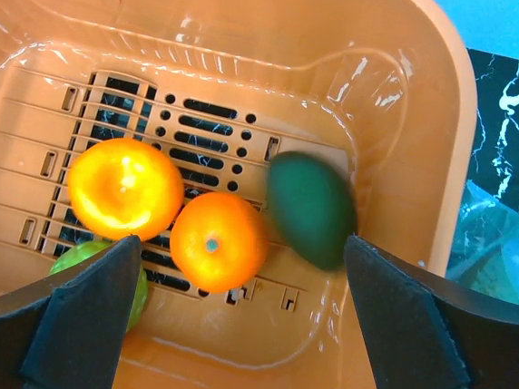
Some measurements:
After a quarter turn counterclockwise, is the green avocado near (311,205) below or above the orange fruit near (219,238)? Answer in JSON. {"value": "above"}
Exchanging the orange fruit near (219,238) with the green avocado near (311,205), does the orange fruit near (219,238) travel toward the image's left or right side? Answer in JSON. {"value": "right"}
